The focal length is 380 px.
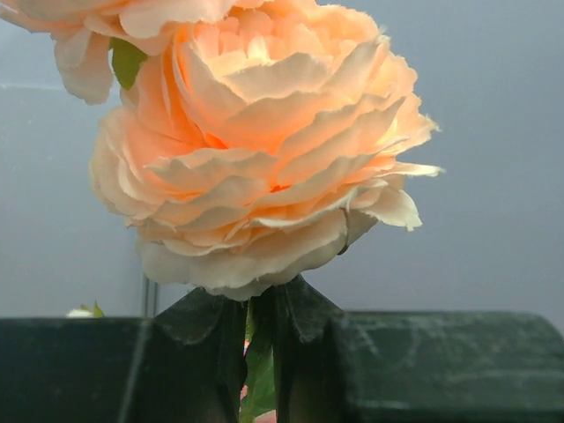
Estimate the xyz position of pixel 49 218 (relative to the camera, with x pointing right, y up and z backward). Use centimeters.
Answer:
(-39.5, -1.1, -62.4)

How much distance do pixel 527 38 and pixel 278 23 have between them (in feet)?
1.992

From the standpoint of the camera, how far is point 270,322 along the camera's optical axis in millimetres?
103

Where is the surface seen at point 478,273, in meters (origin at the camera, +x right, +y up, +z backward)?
(0.310, -0.098, -0.614)

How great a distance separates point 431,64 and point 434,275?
0.327 m

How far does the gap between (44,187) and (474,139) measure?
0.678 m

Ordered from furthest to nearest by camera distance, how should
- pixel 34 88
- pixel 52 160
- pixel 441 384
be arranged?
pixel 52 160 > pixel 34 88 > pixel 441 384

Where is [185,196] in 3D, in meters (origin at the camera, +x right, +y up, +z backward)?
(-0.019, 0.003, -0.073)

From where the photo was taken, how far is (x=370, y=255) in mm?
666

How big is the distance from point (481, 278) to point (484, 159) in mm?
187

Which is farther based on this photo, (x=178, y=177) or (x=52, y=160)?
(x=52, y=160)

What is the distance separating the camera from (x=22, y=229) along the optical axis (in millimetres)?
584

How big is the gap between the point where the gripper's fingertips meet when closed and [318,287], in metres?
0.589

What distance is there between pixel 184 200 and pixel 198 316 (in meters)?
0.027

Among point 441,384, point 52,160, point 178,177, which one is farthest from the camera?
point 52,160

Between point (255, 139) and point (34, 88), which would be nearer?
point (255, 139)

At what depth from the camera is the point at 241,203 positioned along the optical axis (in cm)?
7.3

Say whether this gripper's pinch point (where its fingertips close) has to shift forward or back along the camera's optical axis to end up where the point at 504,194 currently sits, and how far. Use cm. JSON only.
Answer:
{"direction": "forward", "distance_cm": 43.6}

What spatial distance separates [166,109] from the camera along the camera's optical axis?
2.98 inches

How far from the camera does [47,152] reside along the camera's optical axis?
0.591 meters

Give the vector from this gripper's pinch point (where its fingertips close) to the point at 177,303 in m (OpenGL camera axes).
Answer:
(-0.015, -0.004, 0.058)

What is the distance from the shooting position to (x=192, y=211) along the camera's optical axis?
7.2cm

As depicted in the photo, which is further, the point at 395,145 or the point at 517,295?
the point at 517,295

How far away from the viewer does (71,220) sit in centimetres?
66.5

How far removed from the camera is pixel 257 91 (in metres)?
0.071

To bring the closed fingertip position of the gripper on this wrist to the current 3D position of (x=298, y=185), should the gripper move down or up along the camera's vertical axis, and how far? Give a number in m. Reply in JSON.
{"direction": "up", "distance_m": 0.024}

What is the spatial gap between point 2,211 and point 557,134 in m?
0.823
